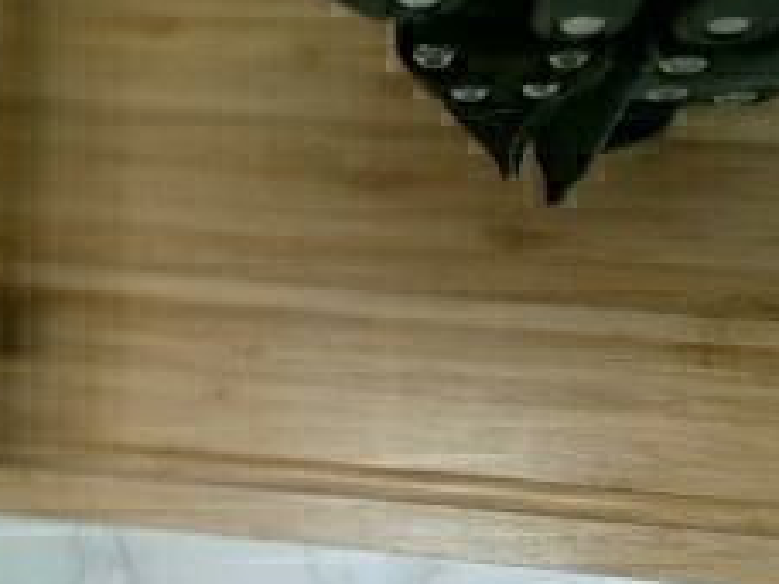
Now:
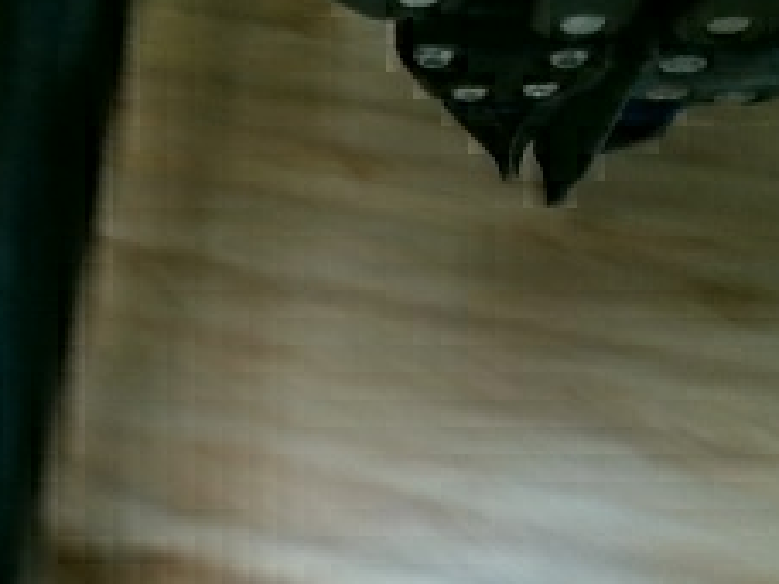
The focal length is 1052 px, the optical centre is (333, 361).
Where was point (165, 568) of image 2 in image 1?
[55, 301]
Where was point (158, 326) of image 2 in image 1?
[30, 150]
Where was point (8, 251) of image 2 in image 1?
out of view
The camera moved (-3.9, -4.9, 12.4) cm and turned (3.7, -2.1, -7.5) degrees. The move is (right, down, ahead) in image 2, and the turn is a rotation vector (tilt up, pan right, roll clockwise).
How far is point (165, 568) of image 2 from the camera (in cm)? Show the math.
Same point in image 1: (55, 301)
Lens distortion: small
Corrected for the turn = (55, 301) rotated by (-3.7, 2.1, 7.5) degrees = (102, 336)
Parallax in y = 336 - 568 = -232 px
Pixels from centre = 336 - 361 = -25 px
Depth = (focal length · move down - pixels from centre · move ahead) / parallax = (1052 · (-4.9) - (-25) · 12.4) / (-232) = (-5154.8 - (-310)) / (-232) = -4844.8 / (-232) = 20.9 cm
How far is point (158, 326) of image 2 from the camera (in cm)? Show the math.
Same point in image 1: (30, 150)
Lens distortion: small
Corrected for the turn = (30, 150) rotated by (-3.7, 2.1, 7.5) degrees = (100, 187)
Parallax in y = 187 - 326 = -139 px
Pixels from centre = 187 - 361 = -174 px
Depth = (focal length · move down - pixels from centre · move ahead) / parallax = (1052 · (-4.9) - (-174) · 12.4) / (-139) = (-5154.8 - (-2157.6)) / (-139) = -2997.2 / (-139) = 21.6 cm
